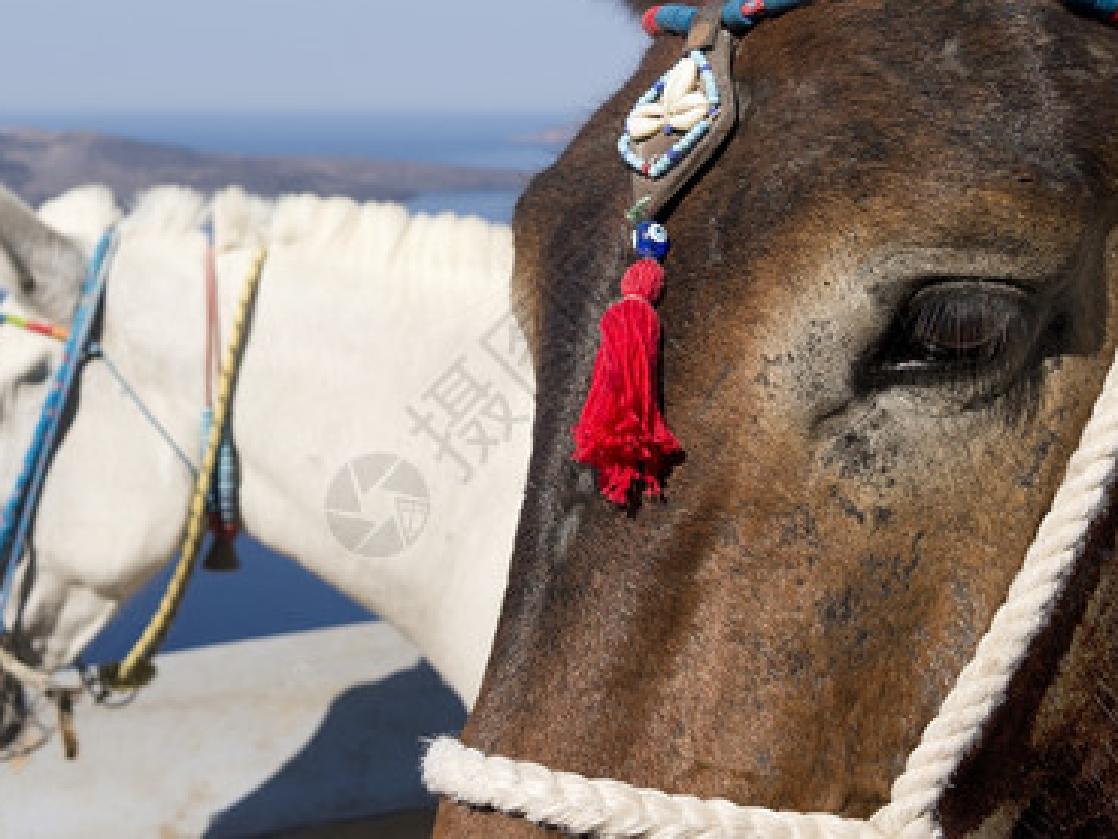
Q: Measure the straight-line distance from the white shell pendant at (671,116) to the spot at (668,710).
(A) 15.5 centimeters (B) 28.8 centimeters (C) 53.6 centimeters (D) 99.7 centimeters
A: B
Q: I want to know how far the white shell pendant is from the camera.
(A) 318.6 centimeters (B) 91.4 centimeters (C) 49.0 centimeters (D) 170.7 centimeters
A: B
Q: distance camera the red tassel at (628,395)
(A) 87.7 centimeters (B) 171.7 centimeters
A: A
Q: What's the distance from my viewpoint to the spot at (668,710)?
(A) 87.7 centimeters (B) 55.6 centimeters (C) 22.3 centimeters (D) 35.2 centimeters
A: A
Q: The spot at (637,171) is how far from the camera?
(A) 91.7 centimeters (B) 33.3 centimeters (C) 55.3 centimeters
A: A
Q: Say the depth of the spot at (1071,34).
(A) 88.7 centimeters (B) 41.2 centimeters
A: A
Q: The spot at (1071,34) and the red tassel at (628,395): distance?
(A) 27.3 centimeters (B) 52.4 centimeters (C) 100.8 centimeters (D) 14.2 centimeters
A: A
